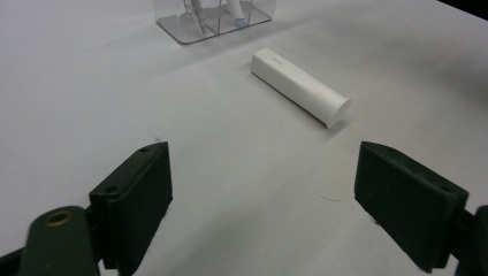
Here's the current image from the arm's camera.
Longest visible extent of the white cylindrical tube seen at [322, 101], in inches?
Estimated 3.5 inches.
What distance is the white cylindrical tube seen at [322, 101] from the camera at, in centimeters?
The depth is 18.7 centimeters.
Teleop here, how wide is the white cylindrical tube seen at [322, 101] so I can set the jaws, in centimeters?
Probably around 2.4 centimeters.
